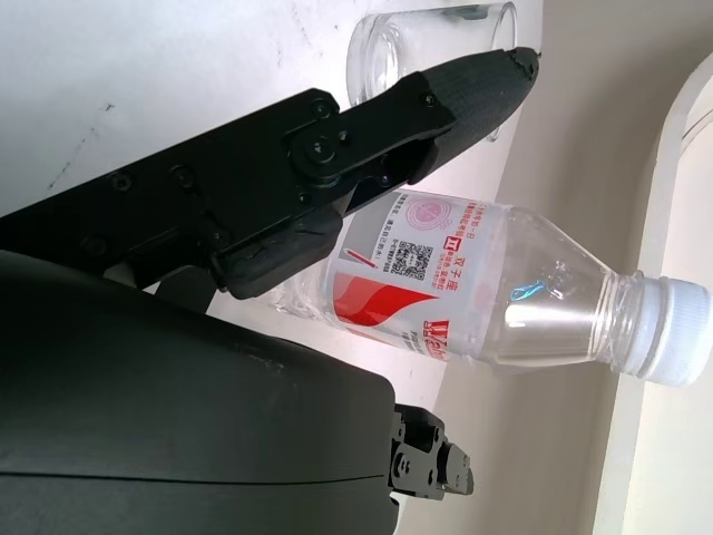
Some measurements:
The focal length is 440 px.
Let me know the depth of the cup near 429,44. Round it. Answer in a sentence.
The camera is separated from the cup near 429,44 by 0.23 meters.
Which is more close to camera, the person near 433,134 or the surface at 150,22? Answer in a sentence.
I can't find the person in this picture.
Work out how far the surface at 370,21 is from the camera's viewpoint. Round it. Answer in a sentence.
In this image, the depth of the surface at 370,21 is roughly 0.25 meters.
